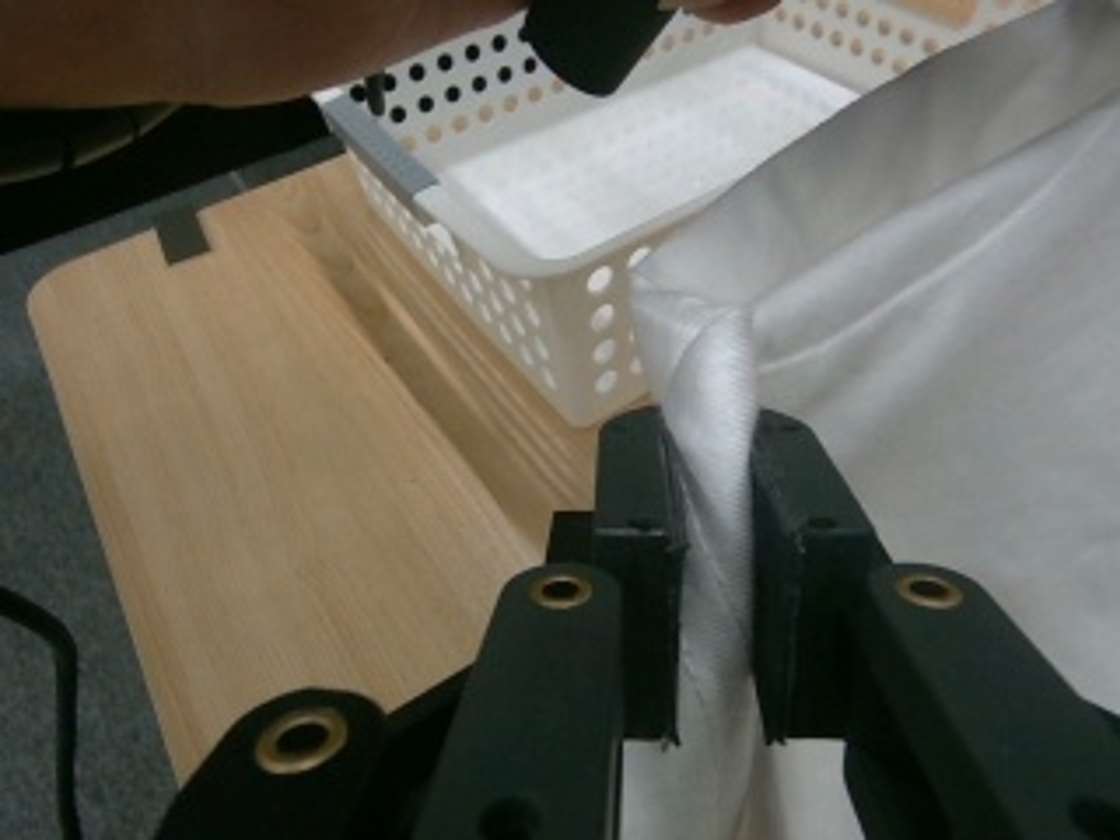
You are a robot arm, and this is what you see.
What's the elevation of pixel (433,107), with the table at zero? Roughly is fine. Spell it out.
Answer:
four centimetres
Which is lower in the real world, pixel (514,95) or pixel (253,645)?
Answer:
pixel (253,645)
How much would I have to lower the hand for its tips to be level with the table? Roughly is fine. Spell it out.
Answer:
twelve centimetres
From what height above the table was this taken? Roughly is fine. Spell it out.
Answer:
twenty-two centimetres
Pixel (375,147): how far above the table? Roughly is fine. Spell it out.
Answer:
eight centimetres
